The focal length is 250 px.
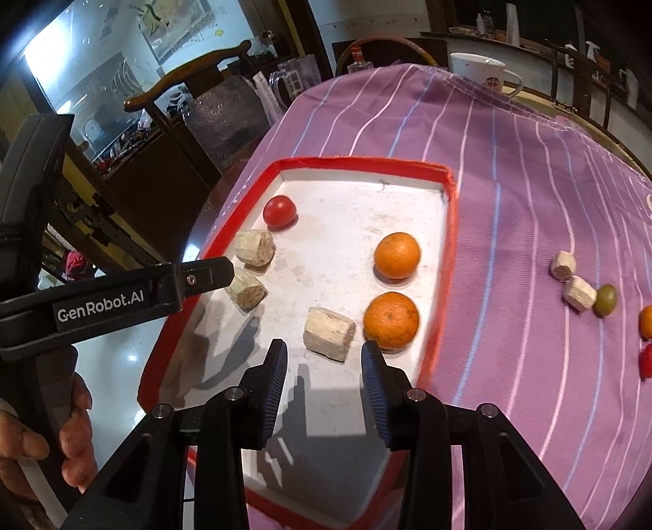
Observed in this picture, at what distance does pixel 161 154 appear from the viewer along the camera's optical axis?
2.539ft

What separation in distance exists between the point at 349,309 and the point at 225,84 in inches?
26.16

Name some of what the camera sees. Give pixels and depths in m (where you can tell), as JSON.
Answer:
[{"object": "red-rimmed white tray", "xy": [448, 244], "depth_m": 0.164}, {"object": "red tomato", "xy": [279, 210], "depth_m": 0.227}, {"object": "white mug", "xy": [481, 69]}, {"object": "green fruit", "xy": [605, 299]}, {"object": "purple striped cloth", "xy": [529, 183]}]

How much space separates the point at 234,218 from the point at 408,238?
0.171 meters

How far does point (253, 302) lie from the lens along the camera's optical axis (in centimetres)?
20.0

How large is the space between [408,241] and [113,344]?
203.8 centimetres

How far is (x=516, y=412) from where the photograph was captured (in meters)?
0.109

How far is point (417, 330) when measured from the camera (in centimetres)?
14.0

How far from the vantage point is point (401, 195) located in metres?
0.227

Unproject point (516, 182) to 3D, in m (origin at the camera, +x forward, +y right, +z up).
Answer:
(0.198, 0.214, 0.109)

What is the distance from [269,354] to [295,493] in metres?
0.110

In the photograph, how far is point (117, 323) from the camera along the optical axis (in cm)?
6.3

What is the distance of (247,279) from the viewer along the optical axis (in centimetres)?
19.0

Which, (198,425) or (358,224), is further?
(358,224)

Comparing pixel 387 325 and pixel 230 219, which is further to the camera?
pixel 230 219

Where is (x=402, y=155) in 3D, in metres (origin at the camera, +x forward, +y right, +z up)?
(0.243, 0.089, 0.139)

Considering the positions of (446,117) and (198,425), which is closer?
(198,425)

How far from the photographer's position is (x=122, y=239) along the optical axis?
852mm
